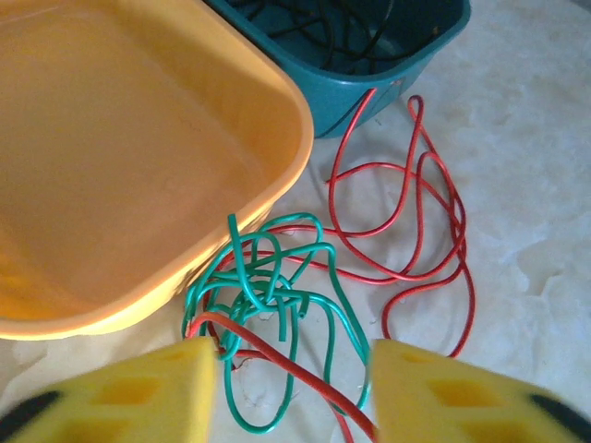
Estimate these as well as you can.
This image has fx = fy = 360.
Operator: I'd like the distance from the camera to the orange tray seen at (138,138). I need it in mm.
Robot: 221
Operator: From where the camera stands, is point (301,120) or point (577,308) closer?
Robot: point (301,120)
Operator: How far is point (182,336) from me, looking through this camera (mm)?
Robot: 172
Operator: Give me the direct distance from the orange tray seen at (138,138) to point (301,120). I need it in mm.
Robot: 112
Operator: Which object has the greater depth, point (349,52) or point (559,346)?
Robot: point (349,52)
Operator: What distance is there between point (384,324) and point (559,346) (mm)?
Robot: 110
